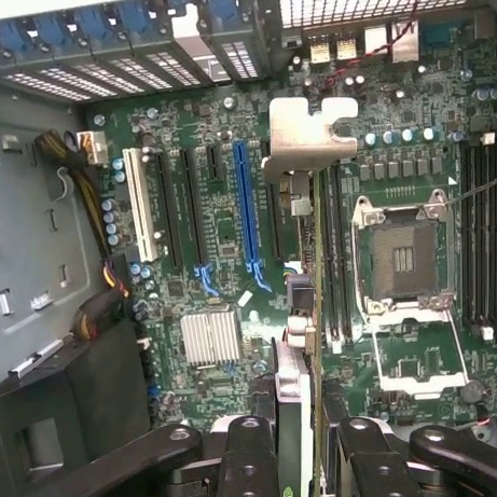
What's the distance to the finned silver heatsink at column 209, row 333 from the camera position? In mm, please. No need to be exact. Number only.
346
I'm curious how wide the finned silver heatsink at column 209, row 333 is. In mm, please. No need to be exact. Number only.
46
